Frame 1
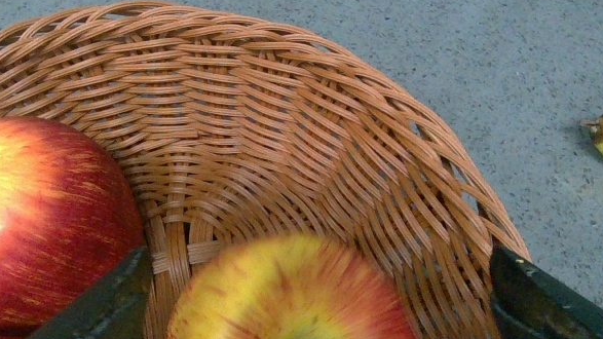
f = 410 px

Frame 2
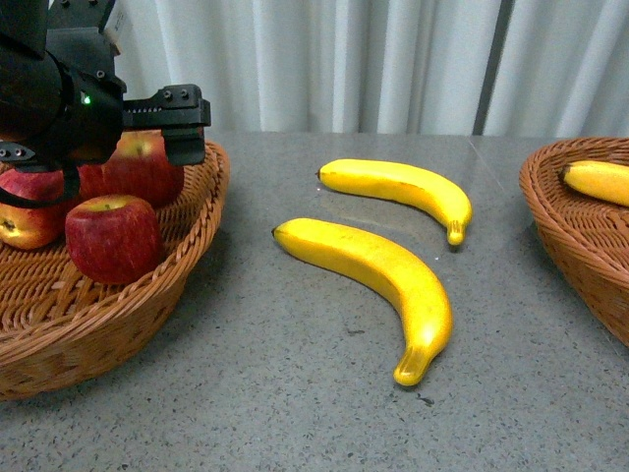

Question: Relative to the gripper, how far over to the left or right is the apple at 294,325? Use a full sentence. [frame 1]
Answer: For the fingers to line up with the apple at 294,325, the hand should shift 0.005 metres to the left.

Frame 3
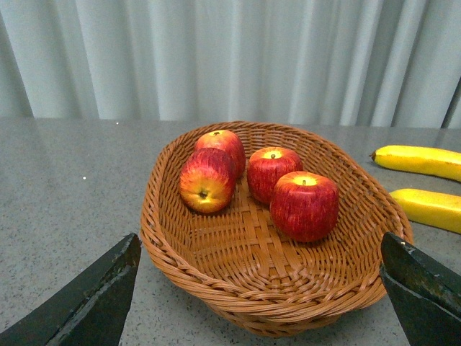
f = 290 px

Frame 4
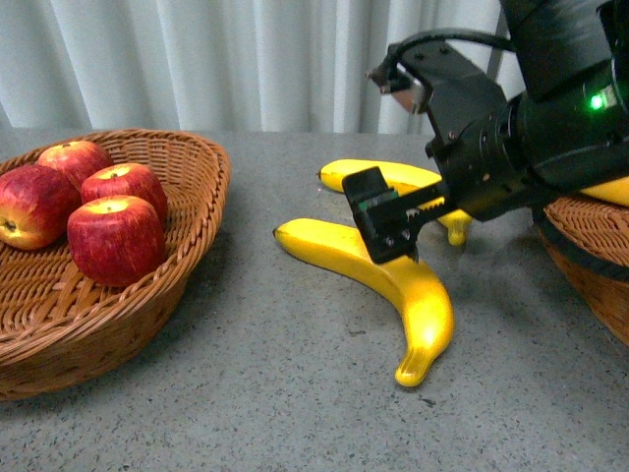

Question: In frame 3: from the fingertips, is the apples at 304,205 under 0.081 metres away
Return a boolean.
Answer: False

